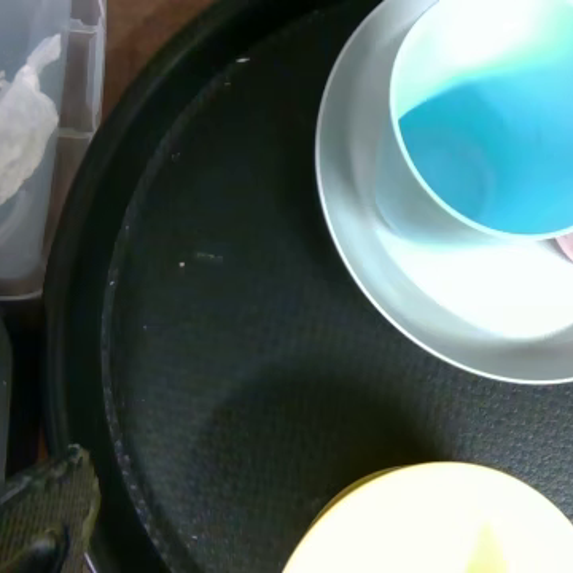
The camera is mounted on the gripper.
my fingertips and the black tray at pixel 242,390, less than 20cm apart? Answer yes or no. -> Yes
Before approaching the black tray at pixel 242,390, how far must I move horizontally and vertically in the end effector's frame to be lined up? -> Left: 4.4cm, down: 6.1cm
